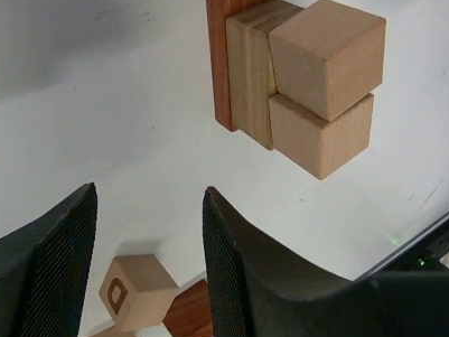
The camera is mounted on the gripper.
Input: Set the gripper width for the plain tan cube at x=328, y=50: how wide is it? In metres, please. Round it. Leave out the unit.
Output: 0.05
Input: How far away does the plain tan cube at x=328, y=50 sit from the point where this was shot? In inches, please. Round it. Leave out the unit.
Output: 6
